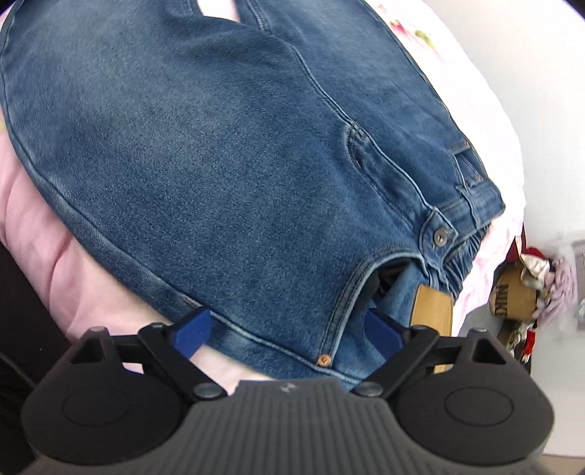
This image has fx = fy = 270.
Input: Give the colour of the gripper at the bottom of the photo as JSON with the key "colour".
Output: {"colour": "black"}
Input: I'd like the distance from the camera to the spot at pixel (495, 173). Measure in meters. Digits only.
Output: 0.382
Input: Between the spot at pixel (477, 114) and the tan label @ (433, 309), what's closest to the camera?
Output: tan label @ (433, 309)
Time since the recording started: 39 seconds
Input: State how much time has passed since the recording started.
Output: 39 seconds
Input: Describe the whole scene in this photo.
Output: A pair of blue denim jeans lies spread out across a pale, patterned surface, with the waistband towards the right. Black gripper parts reach in from the bottom edge, close to the jeans. Dark material shows at the lower left, and a reddish-brown patterned area is visible at the far right.
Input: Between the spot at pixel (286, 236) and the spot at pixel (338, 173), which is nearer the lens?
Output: spot at pixel (286, 236)
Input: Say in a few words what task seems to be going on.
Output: Handling or folding a garment
